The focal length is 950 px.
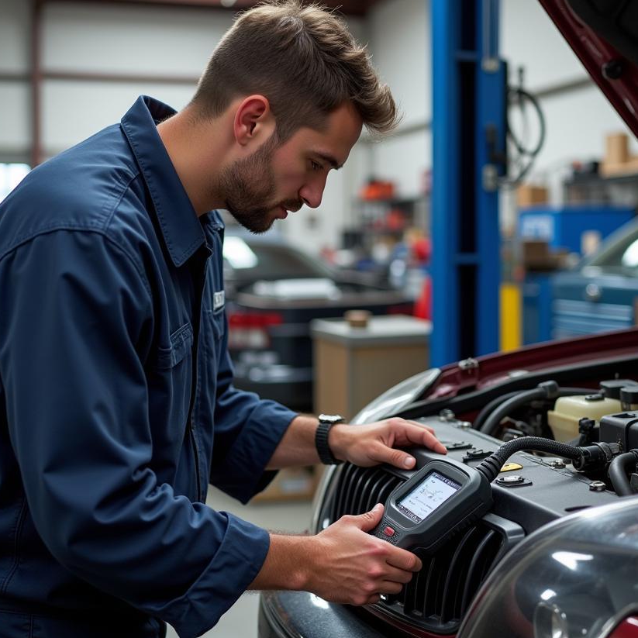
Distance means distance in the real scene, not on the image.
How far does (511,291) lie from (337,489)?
4.67m

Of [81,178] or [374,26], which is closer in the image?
[81,178]

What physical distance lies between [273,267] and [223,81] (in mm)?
4339

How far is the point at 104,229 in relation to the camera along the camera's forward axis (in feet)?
3.84

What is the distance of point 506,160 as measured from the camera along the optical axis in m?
3.85

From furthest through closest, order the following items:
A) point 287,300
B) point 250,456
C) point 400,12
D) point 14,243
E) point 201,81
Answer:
1. point 400,12
2. point 287,300
3. point 250,456
4. point 201,81
5. point 14,243

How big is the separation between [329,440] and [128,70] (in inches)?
553

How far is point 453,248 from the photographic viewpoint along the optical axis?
3.93 m

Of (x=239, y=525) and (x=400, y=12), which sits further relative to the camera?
(x=400, y=12)

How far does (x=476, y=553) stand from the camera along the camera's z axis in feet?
4.18

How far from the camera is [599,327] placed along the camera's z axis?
16.5ft

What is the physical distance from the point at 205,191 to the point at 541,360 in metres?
0.94

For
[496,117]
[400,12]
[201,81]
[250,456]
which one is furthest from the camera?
[400,12]

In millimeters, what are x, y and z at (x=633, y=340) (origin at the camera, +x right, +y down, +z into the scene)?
(697, 48, 2088)

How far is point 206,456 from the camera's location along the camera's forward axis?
152 cm

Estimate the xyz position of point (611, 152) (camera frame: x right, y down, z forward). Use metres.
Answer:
(2.66, -1.52, 8.63)

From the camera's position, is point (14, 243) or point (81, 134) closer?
point (14, 243)

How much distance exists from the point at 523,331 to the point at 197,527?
5.11 metres

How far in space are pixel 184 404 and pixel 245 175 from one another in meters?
0.34

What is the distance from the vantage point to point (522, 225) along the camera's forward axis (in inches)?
374

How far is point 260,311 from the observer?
14.8ft

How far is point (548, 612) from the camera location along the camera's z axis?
3.49 feet

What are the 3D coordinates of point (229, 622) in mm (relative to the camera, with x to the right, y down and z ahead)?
(-284, 961, 2990)
